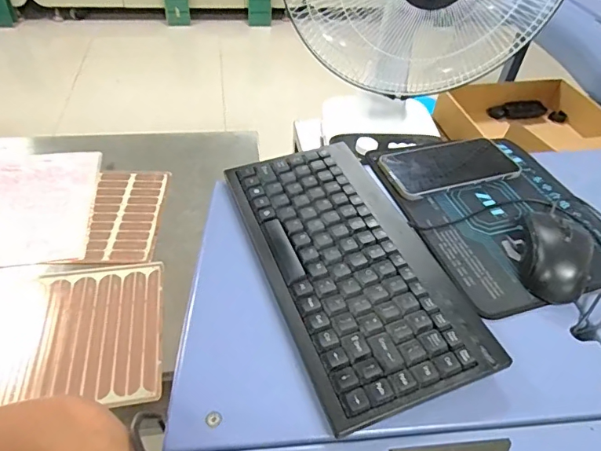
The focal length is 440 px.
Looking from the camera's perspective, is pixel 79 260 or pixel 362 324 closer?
pixel 362 324

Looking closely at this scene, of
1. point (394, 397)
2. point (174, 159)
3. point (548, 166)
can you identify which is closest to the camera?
point (394, 397)

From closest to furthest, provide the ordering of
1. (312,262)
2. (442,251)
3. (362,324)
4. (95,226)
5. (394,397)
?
(394,397)
(362,324)
(312,262)
(442,251)
(95,226)

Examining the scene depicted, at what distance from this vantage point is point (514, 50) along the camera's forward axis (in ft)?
2.756

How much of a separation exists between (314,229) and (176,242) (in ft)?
1.525

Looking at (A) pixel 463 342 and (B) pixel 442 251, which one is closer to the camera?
(A) pixel 463 342

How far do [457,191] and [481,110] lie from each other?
31.10 inches

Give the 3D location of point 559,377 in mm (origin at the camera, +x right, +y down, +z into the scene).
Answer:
(207, 122, 356)

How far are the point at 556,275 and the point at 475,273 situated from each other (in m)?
0.070

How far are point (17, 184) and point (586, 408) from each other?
0.972m

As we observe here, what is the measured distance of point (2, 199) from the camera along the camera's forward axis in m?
0.851

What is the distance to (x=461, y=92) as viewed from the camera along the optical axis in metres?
1.169

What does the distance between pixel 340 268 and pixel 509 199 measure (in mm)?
237

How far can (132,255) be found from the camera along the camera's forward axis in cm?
78.4

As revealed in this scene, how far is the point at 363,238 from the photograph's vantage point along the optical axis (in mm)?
414

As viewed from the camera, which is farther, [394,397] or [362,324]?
[362,324]

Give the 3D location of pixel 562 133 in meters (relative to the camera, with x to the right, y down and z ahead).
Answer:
(0.699, -0.244, 1.185)

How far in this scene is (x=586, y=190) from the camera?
0.531m

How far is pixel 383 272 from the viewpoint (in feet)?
1.275

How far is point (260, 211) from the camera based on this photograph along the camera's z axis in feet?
1.439

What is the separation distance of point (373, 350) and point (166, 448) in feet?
0.523

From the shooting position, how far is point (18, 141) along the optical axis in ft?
3.303

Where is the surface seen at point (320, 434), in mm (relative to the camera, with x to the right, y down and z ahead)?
(14, 146, 309)
